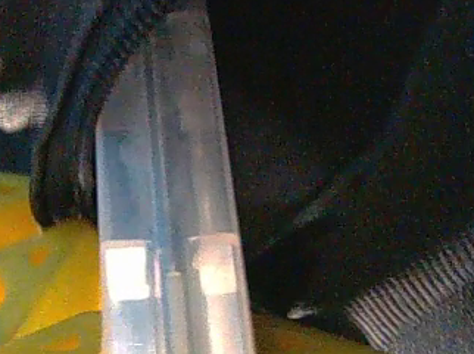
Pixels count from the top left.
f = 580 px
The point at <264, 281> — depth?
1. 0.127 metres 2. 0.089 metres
1.
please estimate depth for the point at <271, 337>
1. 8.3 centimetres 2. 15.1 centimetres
1.
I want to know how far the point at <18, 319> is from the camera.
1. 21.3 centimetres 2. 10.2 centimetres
2.
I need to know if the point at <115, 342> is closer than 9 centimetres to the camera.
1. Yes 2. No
1.
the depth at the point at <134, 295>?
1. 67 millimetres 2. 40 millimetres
1.
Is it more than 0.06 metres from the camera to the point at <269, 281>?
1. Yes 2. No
1.
